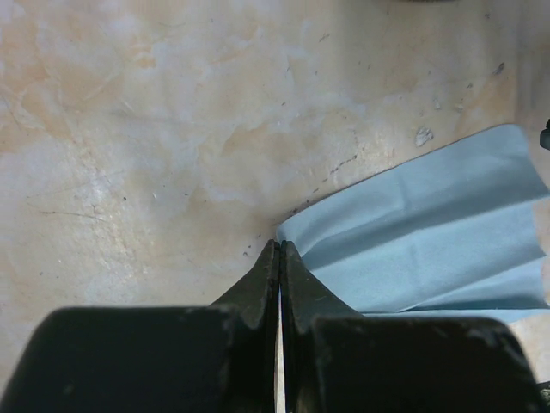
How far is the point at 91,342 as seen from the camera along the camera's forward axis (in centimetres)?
3.2

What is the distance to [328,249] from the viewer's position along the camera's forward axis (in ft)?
0.528

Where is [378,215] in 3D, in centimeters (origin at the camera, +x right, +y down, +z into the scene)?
(4.7, 0.4, 15.9)

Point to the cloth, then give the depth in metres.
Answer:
[430, 232], 0.163 metres

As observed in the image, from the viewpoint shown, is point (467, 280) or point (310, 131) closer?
point (310, 131)

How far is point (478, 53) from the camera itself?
144mm

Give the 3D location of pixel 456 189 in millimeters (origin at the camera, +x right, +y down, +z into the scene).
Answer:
(85, -8, 160)

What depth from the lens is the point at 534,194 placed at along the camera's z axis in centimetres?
16.3

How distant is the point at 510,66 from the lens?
5.80 inches

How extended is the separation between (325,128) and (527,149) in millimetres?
99

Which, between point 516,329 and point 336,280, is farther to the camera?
point 516,329

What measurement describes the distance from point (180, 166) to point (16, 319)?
0.105 metres

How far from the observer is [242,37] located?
13.1cm

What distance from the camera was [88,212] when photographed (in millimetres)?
143

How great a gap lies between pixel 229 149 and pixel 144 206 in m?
0.045

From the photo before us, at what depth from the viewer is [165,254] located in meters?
0.152

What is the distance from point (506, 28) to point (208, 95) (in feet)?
0.427

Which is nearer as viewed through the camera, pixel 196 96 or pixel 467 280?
pixel 196 96
